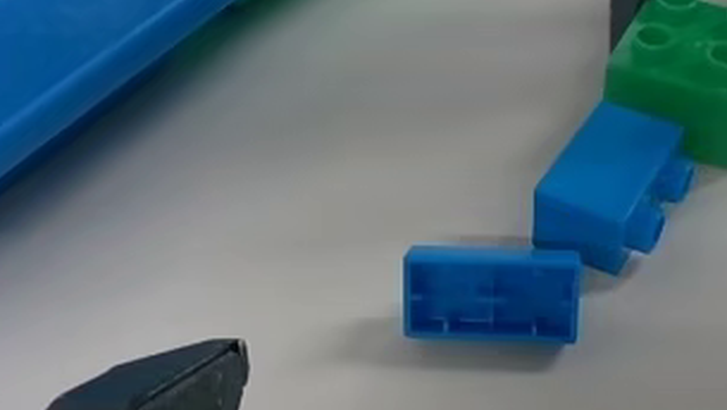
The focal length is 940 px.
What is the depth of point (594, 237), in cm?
17.9
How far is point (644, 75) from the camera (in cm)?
19.0
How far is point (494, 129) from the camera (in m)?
0.21
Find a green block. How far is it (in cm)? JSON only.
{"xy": [692, 65], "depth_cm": 19.2}
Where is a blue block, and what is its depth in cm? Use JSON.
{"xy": [601, 196], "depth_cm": 17.7}
